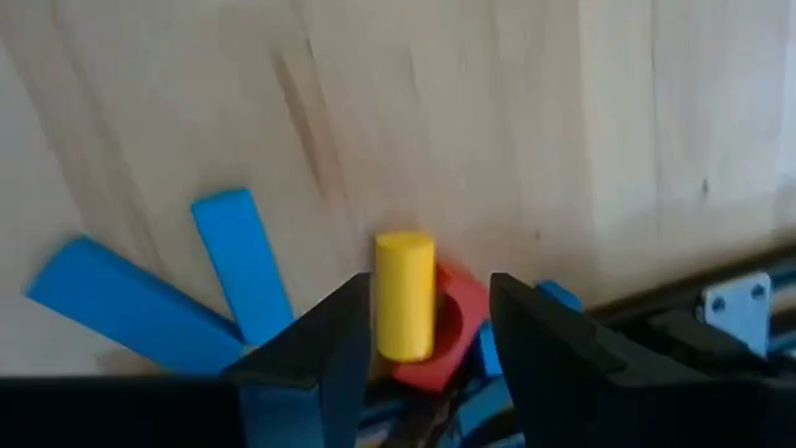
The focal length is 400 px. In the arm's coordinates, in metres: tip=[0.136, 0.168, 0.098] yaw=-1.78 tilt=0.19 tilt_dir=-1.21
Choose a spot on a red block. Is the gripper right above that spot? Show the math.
Red block: at (450, 326)
Going straight down, the gripper lands at: (385, 206)
Offset right in the image: about 0.032 m
Offset up in the image: about -0.061 m
Image right, in the arm's axes = (cos(yaw), sin(yaw)) = (cos(-1.78), sin(-1.78)) = (-0.208, -0.978)
Image up, in the arm's axes = (-sin(yaw), cos(yaw)) = (0.978, -0.208)
Move = offset right * image right + offset up * image up = 0.032 * (-0.208, -0.978) + (-0.061) * (0.978, -0.208) = (-0.066, -0.019) m
Goal = tip + move = (0.136, 0.168) + (-0.066, -0.019) = (0.070, 0.149) m
Distance to move = sqrt((-0.066)^2 + (-0.019)^2) = 0.069 m
Lined up (within 0.02 m)? 0.069 >= 0.02, so no
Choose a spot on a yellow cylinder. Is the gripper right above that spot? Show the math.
Yellow cylinder: at (404, 295)
Going straight down, the gripper lands at: (385, 206)
Offset right in the image: about 0.006 m
Offset up in the image: about -0.039 m
Image right, in the arm's axes = (cos(yaw), sin(yaw)) = (cos(-1.78), sin(-1.78)) = (-0.208, -0.978)
Image up, in the arm's axes = (-sin(yaw), cos(yaw)) = (0.978, -0.208)
Move = offset right * image right + offset up * image up = 0.006 * (-0.208, -0.978) + (-0.039) * (0.978, -0.208) = (-0.039, 0.002) m
Goal = tip + move = (0.136, 0.168) + (-0.039, 0.002) = (0.097, 0.170) m
Distance to move = sqrt((-0.039)^2 + 0.002^2) = 0.039 m
Lined up (within 0.02 m)? 0.039 >= 0.02, so no
